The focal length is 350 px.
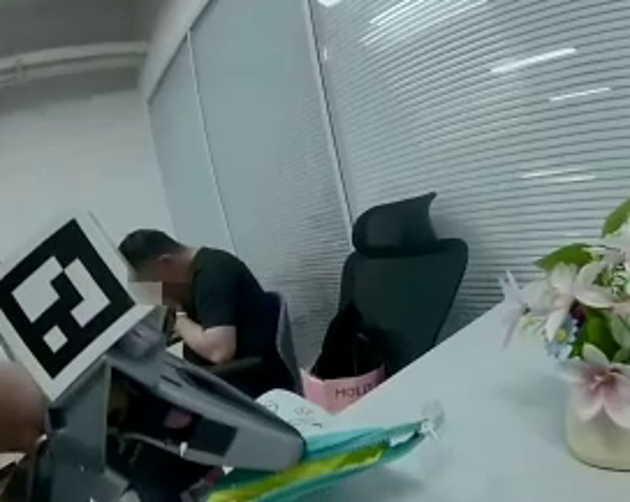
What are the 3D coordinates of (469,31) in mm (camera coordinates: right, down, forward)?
(360, -614, 853)

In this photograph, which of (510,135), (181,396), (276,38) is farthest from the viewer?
(276,38)

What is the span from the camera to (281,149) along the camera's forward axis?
1622mm

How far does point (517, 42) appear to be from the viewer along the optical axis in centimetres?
75.4

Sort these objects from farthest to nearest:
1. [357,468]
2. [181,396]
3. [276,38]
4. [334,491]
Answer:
[276,38] → [334,491] → [357,468] → [181,396]

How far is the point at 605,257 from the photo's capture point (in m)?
0.201

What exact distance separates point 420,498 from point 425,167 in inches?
37.89

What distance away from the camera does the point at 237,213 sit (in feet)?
6.877

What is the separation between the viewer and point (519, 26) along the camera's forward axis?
742mm

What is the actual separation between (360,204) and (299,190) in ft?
1.196

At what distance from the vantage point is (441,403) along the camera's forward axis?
1.215 ft

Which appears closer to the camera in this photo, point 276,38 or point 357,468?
point 357,468

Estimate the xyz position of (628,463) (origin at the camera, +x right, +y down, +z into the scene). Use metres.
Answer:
(0.232, 0.156, 0.160)

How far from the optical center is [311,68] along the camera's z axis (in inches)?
53.73

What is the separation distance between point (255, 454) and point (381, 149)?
110.8cm

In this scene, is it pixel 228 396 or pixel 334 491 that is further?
pixel 334 491

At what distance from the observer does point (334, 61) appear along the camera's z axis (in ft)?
4.142

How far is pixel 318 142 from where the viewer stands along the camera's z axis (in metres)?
1.410

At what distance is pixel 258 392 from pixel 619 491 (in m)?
1.054

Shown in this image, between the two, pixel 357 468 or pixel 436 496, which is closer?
pixel 357 468

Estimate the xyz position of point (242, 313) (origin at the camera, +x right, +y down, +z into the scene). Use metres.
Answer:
(-0.241, 0.195, 1.172)

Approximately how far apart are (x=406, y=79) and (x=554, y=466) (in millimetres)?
1092

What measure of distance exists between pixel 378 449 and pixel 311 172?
4.430 feet
